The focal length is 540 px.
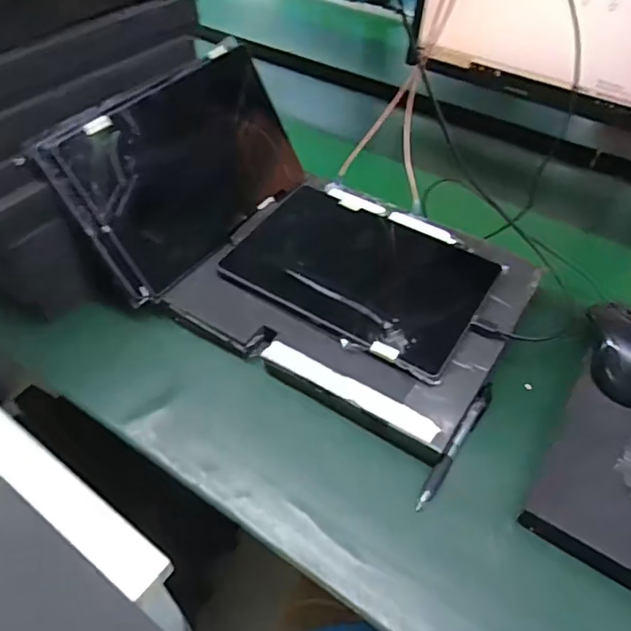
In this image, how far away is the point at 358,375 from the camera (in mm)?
497

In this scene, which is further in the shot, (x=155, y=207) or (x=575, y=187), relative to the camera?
(x=575, y=187)

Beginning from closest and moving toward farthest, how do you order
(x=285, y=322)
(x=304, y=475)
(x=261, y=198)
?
(x=304, y=475) < (x=285, y=322) < (x=261, y=198)

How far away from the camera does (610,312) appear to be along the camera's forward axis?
1.641ft

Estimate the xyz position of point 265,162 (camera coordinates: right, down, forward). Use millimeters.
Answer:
(-57, -175, 616)

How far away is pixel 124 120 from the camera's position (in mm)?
503

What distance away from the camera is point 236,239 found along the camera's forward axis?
58.7cm

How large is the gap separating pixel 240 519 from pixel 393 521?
0.402 ft

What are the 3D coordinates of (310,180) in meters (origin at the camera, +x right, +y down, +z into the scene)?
(-0.006, -0.165, 0.660)

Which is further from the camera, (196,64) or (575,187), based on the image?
(575,187)

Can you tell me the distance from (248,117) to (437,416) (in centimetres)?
38.0

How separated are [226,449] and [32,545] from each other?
20.8 centimetres

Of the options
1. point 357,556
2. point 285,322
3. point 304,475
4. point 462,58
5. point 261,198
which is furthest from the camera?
point 462,58

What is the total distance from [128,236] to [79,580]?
12.59 inches

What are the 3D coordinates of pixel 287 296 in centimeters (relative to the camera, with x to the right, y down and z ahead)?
(-2.9, -1.9, 54.8)

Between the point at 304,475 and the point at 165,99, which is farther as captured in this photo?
the point at 165,99

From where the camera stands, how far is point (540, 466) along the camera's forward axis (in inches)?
17.89

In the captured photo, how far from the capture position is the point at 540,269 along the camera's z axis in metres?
0.563

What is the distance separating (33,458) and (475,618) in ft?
1.561

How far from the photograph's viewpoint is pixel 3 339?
0.588m

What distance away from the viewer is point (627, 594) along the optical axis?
1.280 ft

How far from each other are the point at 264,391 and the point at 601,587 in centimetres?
31.1

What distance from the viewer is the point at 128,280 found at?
0.530m
